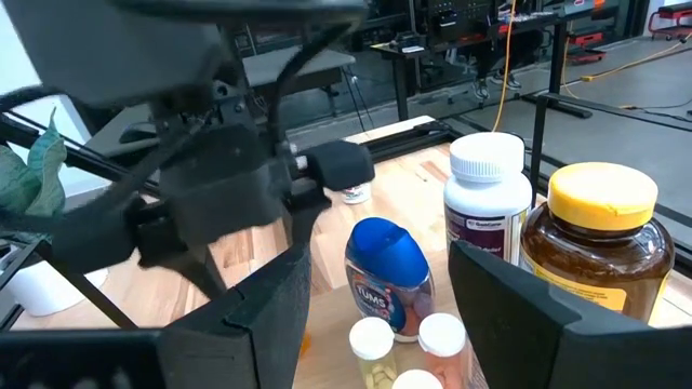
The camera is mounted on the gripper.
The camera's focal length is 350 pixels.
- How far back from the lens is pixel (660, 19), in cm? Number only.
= 387.7
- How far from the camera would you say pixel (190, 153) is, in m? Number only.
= 0.168
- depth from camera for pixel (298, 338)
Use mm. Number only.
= 88
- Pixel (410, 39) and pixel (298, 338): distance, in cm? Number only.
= 258.3
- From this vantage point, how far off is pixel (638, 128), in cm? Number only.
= 236.9
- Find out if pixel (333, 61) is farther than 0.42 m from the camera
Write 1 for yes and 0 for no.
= 1
